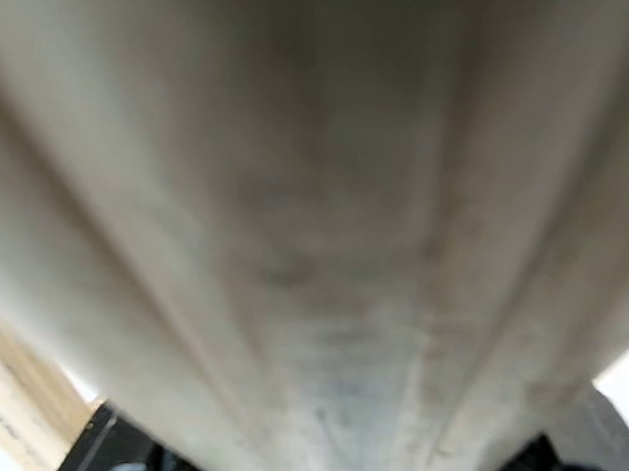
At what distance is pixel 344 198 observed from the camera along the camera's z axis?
0.036m

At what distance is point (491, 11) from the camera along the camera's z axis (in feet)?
0.105

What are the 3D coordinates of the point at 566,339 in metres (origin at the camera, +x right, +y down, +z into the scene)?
(0.031, 0.013, 0.046)

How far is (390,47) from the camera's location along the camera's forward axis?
33 millimetres

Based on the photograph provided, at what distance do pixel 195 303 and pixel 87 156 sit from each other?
0.017 meters

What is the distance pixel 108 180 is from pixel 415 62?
2.8 cm

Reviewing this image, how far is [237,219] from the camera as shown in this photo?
0.038 metres

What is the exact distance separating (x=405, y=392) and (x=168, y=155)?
0.039 m

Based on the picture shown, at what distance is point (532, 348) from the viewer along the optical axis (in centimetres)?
4.7

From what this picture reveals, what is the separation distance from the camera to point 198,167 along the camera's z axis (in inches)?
1.40

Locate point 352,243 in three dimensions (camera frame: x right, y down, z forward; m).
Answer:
(0.004, 0.001, 0.038)

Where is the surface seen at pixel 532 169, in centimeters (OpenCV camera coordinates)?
(2.0, -0.6, 3.5)

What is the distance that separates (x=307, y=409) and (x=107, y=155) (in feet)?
0.125

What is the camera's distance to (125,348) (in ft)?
0.158

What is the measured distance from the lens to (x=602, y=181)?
3.5 cm

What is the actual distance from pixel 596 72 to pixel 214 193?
34 mm

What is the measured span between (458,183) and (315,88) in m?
0.015

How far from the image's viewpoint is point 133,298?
4.4cm
